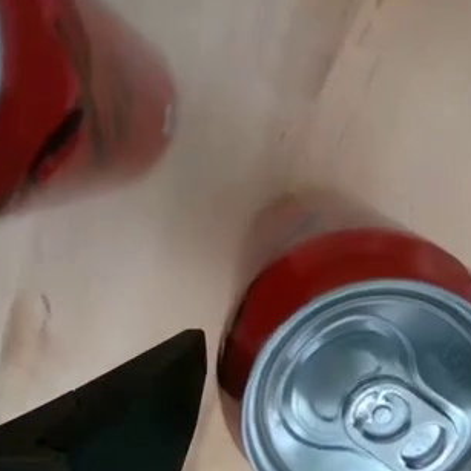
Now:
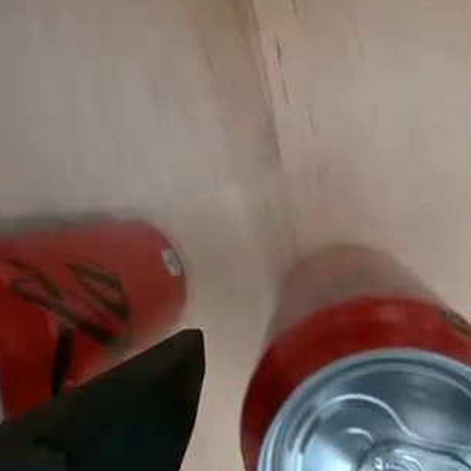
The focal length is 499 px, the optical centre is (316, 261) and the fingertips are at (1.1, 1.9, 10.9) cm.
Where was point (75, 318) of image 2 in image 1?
[91, 103]
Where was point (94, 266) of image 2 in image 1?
[121, 69]
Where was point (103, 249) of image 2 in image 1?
[130, 59]
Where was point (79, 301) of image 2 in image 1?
[100, 89]
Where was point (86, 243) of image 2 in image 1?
[124, 44]
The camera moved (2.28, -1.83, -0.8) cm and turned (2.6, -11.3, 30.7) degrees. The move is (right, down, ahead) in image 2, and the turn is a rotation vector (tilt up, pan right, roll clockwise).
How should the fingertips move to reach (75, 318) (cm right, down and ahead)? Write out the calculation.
In image 1: (91, 103)
Lens distortion: small
Corrected for the turn = (91, 103) rotated by (-2.6, 11.3, -30.7) degrees = (160, 238)
Disparity in x = 160 - 75 = 85 px
Pixels from centre = 160 - 316 = -156 px
Depth = (focal length · move right - pixels from centre · move ahead) / disparity = (499 · 2.28 - (-156) · (-0.8)) / 85 = (1137.72 - 124.8) / 85 = 1012.92 / 85 = 11.9 cm
Right of the camera = (x - centre x) · depth / focal length = (75 - 316) · 11.9 / 499 = -5.7 cm
Down from the camera = (y - centre y) · depth / focal length = (318 - 261) · 11.9 / 499 = 1.4 cm
Offset = (right, down, depth) - fingertips = (-5.7, 1.4, 11.9) - (1.1, 1.9, 10.9) = (-6.8, -0.5, 1.0) cm
If I closed now, would that point be between the fingertips? no
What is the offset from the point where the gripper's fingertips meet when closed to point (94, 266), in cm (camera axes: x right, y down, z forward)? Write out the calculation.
In image 1: (121, 69)
Lens distortion: small
Corrected for the turn = (121, 69) rotated by (-2.6, 11.3, -30.7) degrees = (167, 197)
Disparity in x = 167 - 94 = 73 px
Pixels from centre = 167 - 316 = -149 px
Depth = (focal length · move right - pixels from centre · move ahead) / disparity = (499 · 2.28 - (-149) · (-0.8)) / 73 = (1137.72 - 119.2) / 73 = 1018.52 / 73 = 14.0 cm
Right of the camera = (x - centre x) · depth / focal length = (94 - 316) · 14.0 / 499 = -6.2 cm
Down from the camera = (y - centre y) · depth / focal length = (266 - 261) · 14.0 / 499 = 0.1 cm
Offset = (right, down, depth) - fingertips = (-6.2, 0.1, 14.0) - (1.1, 1.9, 10.9) = (-7.3, -1.8, 3.1) cm
If I closed now, would that point be between the fingertips? no
